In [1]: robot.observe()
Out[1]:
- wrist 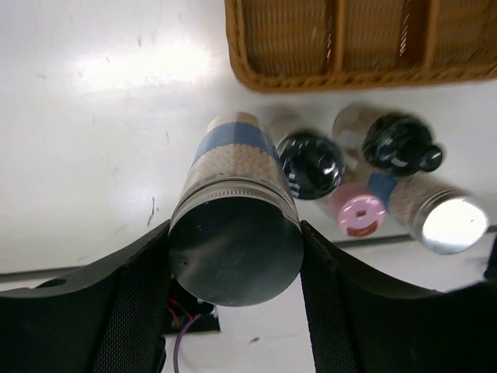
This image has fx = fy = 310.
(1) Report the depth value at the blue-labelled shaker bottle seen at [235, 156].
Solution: 14.7 cm.
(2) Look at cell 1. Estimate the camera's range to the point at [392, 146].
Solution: 26.6 cm.
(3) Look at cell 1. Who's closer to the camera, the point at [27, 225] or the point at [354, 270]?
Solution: The point at [354, 270].
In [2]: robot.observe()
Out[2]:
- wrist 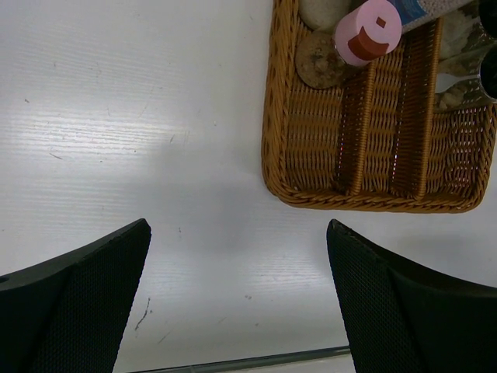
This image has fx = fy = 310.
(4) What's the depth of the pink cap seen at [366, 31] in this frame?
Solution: 25.4 cm.
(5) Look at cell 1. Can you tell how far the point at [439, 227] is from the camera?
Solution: 25.6 cm.
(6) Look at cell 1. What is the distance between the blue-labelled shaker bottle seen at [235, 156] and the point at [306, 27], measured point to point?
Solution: 24.5 cm.
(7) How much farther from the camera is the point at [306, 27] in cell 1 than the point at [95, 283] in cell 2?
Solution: 22.7 cm.
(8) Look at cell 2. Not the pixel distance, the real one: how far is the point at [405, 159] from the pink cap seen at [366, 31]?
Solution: 18.7 cm.
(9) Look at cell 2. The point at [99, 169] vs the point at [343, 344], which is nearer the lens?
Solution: The point at [99, 169].
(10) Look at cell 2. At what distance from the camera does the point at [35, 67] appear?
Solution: 29.0 cm.
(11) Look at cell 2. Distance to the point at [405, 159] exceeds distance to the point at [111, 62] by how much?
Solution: 7.5 cm.
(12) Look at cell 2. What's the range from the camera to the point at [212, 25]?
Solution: 33.0 cm.
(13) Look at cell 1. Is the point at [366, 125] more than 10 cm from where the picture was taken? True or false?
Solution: True.
